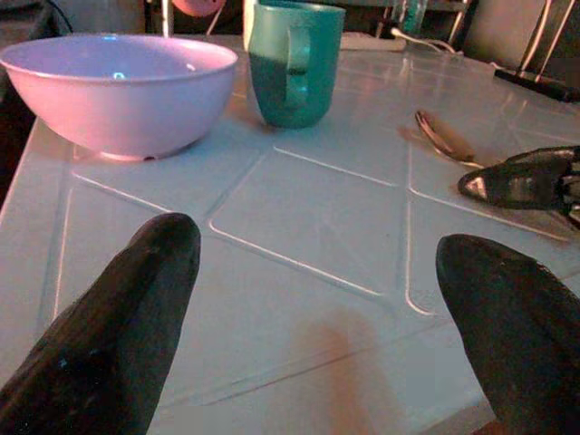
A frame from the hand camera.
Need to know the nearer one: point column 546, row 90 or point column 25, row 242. Point column 25, row 242.
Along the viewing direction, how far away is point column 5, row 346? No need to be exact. 13 cm.
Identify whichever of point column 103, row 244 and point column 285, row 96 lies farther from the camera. Point column 285, row 96.
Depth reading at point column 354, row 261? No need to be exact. 18 cm.
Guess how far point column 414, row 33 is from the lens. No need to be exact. 79 cm.
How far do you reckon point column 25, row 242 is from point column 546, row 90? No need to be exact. 65 cm.
